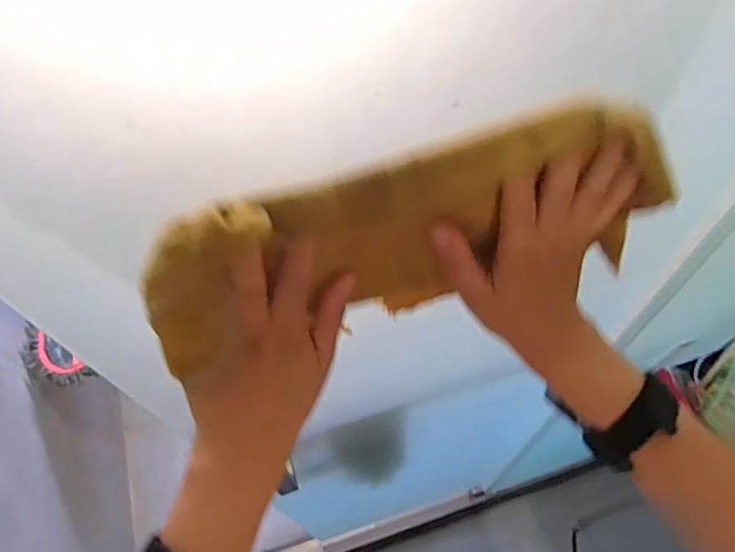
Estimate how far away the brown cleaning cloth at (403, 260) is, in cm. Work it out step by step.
Edges: (147, 304), (670, 168)
Physical size ≈ 28.8 cm
Apparent size = √((670 - 147)² + (304 - 168)²) = 540 px
Focal length ≈ 550 px
Depth = focal length × physical size / apparent size = 550 × 28.8 / 540 = 29.3 cm
